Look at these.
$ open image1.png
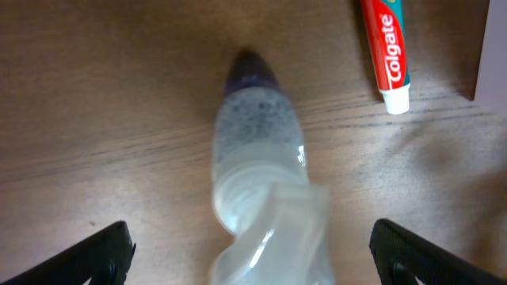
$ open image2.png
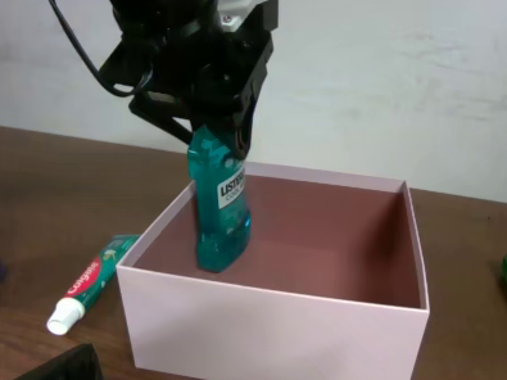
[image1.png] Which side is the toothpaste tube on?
Right.
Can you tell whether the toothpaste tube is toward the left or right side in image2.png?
Left.
